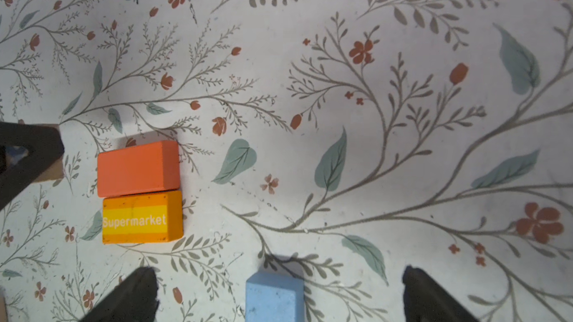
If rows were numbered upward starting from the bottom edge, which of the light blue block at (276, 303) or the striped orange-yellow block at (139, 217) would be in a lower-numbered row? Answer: the light blue block
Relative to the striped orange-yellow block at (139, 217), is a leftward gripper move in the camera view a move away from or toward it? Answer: toward
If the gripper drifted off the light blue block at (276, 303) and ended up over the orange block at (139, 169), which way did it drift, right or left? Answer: left
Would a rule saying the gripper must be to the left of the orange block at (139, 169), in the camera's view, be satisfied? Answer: no
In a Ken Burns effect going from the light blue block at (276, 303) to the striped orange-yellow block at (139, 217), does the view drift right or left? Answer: left
